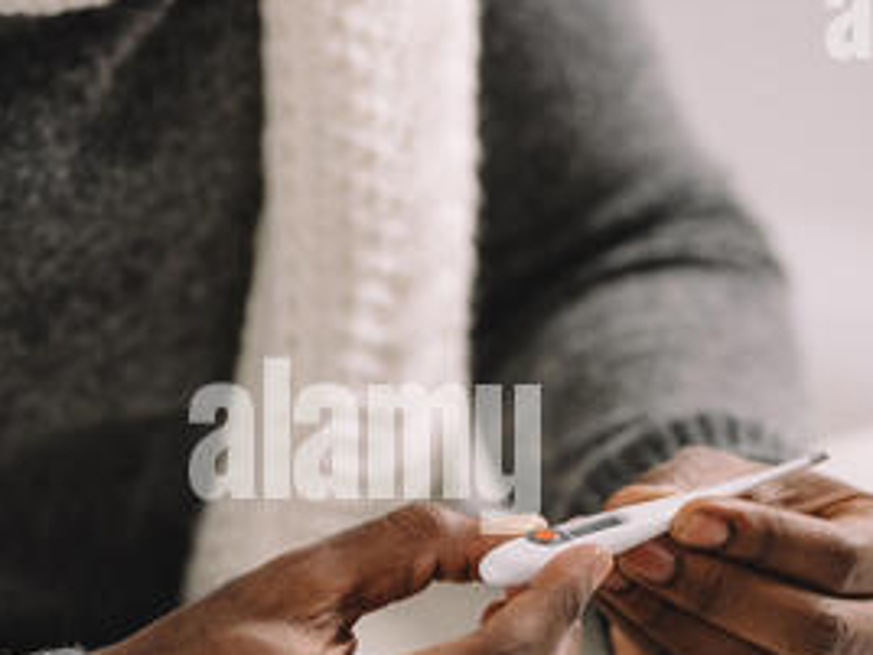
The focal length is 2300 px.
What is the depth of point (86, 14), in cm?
87.2
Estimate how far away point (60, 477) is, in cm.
95.5
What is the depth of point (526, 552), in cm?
67.9
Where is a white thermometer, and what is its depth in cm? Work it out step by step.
Pixel: (617, 526)
Edge pixels: (480, 571), (825, 457)
Size in pixels = sqrt((825 - 480)^2 + (571 - 457)^2) = 363 px
True size: about 11.0 cm
Depth = focal length * true size / size in pixels = 2300 * 11.0 / 363 = 69.7 cm
